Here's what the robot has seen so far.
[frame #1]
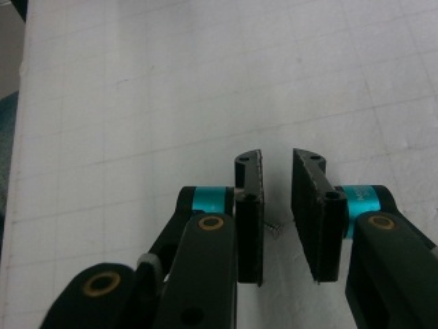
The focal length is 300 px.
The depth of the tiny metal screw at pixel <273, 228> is 11 centimeters.
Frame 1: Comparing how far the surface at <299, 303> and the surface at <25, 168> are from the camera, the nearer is the surface at <299, 303>.
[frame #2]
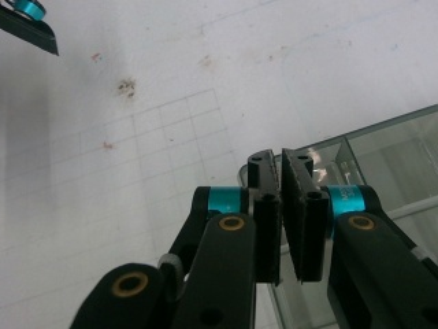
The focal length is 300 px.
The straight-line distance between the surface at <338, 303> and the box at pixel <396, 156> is 16 centimeters.
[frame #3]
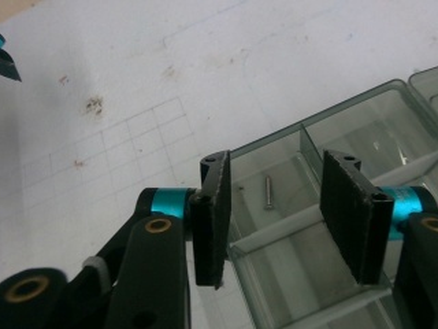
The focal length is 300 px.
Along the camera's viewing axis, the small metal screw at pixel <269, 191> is 20 centimeters out.
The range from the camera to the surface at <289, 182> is 20 centimeters.
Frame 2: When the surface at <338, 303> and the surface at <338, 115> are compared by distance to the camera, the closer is the surface at <338, 303>.
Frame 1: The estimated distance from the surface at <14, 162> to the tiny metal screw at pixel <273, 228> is 13 centimeters.
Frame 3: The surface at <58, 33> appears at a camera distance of 33 centimeters.
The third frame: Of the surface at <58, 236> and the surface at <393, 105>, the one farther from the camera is the surface at <58, 236>.
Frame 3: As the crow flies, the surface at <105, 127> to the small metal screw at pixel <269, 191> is 15 centimeters.
